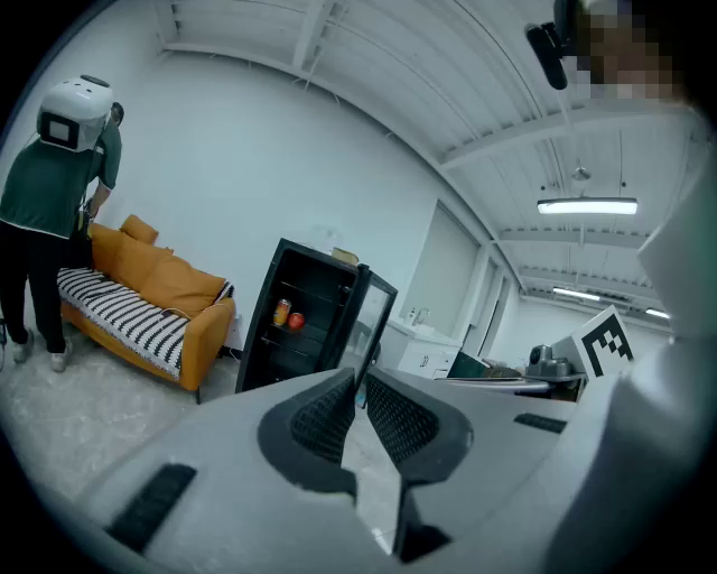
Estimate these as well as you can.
the fridge located at <297, 320>/the spot at <448, 366> closer to camera: fridge located at <297, 320>
front-most of the spot at <408, 329>, the spot at <279, 221>: spot at <279, 221>
farther object (the spot at <363, 367> | the spot at <430, 375>): spot at <430, 375>
the fridge located at <297, 320> ↔ the spot at <430, 375> distance (metres): 1.65
depth gap the spot at <435, 257> vs the spot at <396, 309> (metres): 0.37
